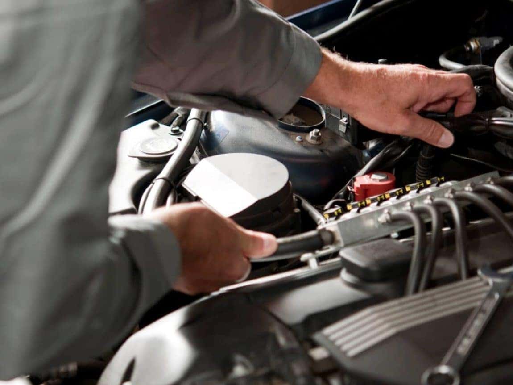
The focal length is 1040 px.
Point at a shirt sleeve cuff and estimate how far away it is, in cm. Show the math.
Pixel: (293, 75)
Edge pixels: (272, 115), (312, 38)
Apparent span = √((312 - 272)² + (115 - 38)²) = 87 px
Real span ≈ 10.4 cm
Distance = focal length × real span / apparent span = 1040 × 10.4 / 87 = 124.3 cm
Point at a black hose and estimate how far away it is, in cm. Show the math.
Pixel: (175, 162)
Edge pixels: (148, 211), (204, 111)
Apparent span = √((204 - 148)² + (211 - 111)²) = 115 px
Real span ≈ 14.0 cm
Distance = focal length × real span / apparent span = 1040 × 14.0 / 115 = 126.6 cm
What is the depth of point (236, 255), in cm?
105.9
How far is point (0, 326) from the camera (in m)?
0.854
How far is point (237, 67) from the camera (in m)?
1.213
